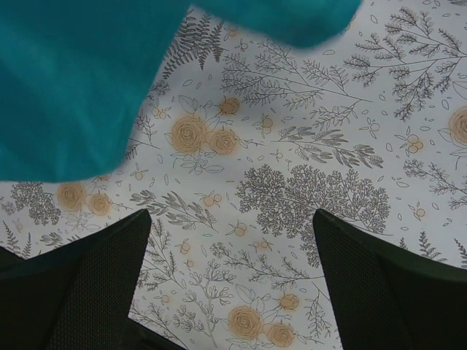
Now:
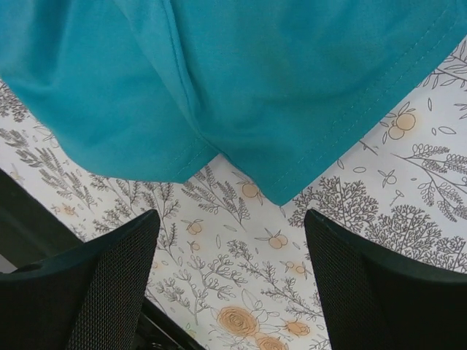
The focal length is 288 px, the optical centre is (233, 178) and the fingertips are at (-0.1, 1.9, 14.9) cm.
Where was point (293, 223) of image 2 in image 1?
[243, 210]
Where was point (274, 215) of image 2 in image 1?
[230, 211]
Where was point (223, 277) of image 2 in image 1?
[218, 281]
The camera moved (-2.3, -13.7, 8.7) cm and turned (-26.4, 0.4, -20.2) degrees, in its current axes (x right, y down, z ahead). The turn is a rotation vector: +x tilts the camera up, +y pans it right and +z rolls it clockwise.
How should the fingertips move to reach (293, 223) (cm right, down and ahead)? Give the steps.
Match in image 1: (243, 210)
Lens distortion: small
Corrected for the turn = (243, 210) rotated by (26.4, -0.4, 20.2) degrees = (254, 77)
Shift in y = 77 - 223 = -146 px
Pixels from centre = 77 - 178 = -101 px
Depth = (focal length * move down - pixels from centre * move ahead) / shift = (288 * (-13.7) - (-101) * 8.7) / (-146) = (-3945.6 - (-878.7)) / (-146) = -3066.9 / (-146) = 21.0 cm
Right of the camera = (x - centre x) * depth / focal length = (293 - 233) * 21.0 / 288 = 4.4 cm
Down from the camera = (y - centre y) * depth / focal length = (223 - 178) * 21.0 / 288 = 3.3 cm
From the fingertips = (right, down, depth) - fingertips = (4.4, 3.3, 21.0) - (-0.1, 1.9, 14.9) = (4.5, 1.4, 6.1) cm
Is that point where the fingertips would close? no
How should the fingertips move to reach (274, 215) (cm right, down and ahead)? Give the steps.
Match in image 1: (230, 211)
Lens distortion: small
Corrected for the turn = (230, 211) rotated by (26.4, -0.4, 20.2) degrees = (240, 73)
Shift in y = 73 - 215 = -142 px
Pixels from centre = 73 - 178 = -105 px
Depth = (focal length * move down - pixels from centre * move ahead) / shift = (288 * (-13.7) - (-105) * 8.7) / (-142) = (-3945.6 - (-913.5)) / (-142) = -3032.1 / (-142) = 21.4 cm
Right of the camera = (x - centre x) * depth / focal length = (274 - 233) * 21.4 / 288 = 3.0 cm
Down from the camera = (y - centre y) * depth / focal length = (215 - 178) * 21.4 / 288 = 2.7 cm
From the fingertips = (right, down, depth) - fingertips = (3.0, 2.7, 21.4) - (-0.1, 1.9, 14.9) = (3.1, 0.8, 6.5) cm
Is that point where the fingertips would close? no
